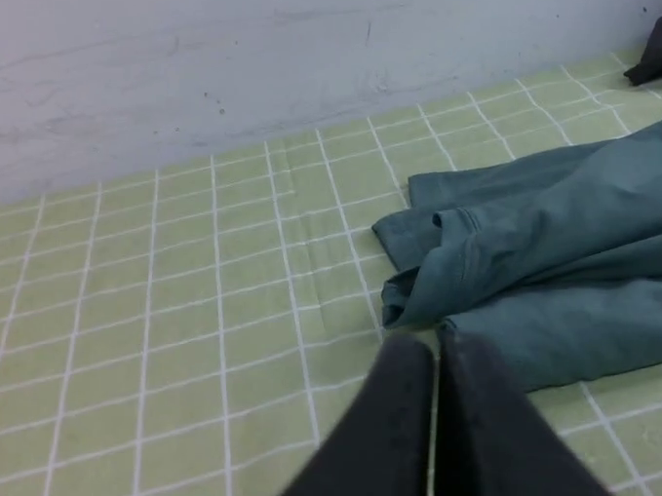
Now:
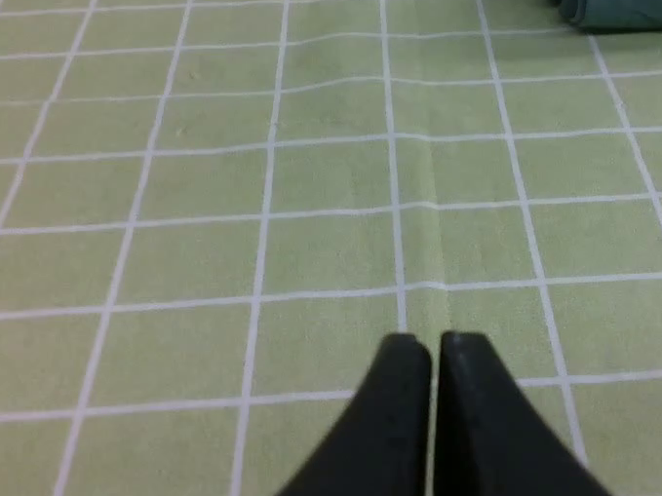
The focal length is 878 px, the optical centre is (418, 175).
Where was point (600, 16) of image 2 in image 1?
hidden
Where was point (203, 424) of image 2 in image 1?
out of view
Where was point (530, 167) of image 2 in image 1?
out of view
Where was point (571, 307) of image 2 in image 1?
out of view
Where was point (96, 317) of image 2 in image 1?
out of view
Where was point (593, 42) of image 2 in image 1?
hidden
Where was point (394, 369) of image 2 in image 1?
on the gripper
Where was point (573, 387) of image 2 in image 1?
out of view
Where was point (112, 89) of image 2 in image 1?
out of view
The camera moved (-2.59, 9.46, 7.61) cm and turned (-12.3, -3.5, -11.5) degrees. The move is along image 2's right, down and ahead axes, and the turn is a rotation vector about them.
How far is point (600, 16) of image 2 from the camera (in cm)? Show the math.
Match in image 1: hidden, so can't triangulate
Estimated depth ≈ 39.7 cm
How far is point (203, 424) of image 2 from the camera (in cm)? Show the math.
Match in image 1: out of view, so can't triangulate
Estimated depth ≈ 25.7 cm
